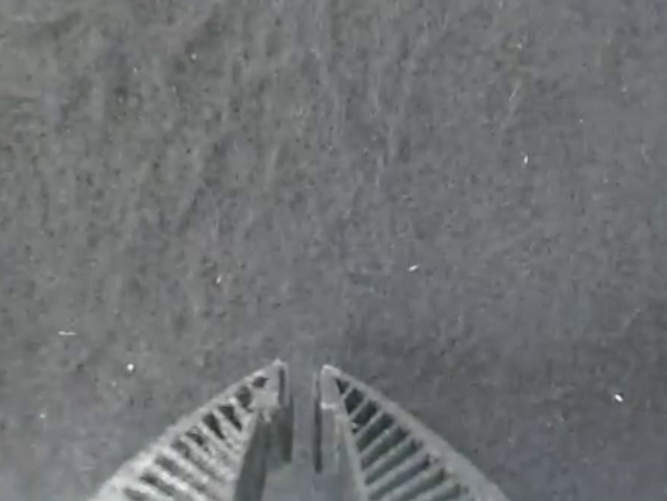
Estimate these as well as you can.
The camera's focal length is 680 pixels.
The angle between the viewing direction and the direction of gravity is 10 deg.
